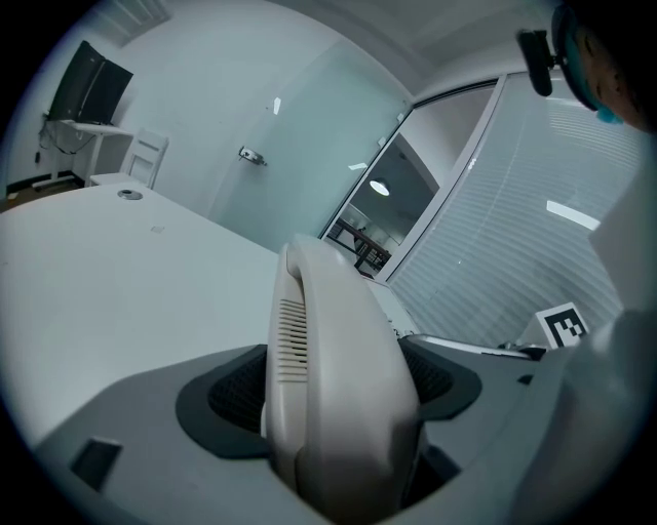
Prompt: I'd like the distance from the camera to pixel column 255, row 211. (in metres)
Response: about 1.089 metres

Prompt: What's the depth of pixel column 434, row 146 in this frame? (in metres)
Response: about 1.326 metres

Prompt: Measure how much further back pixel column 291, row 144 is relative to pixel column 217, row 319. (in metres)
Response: about 0.772 metres

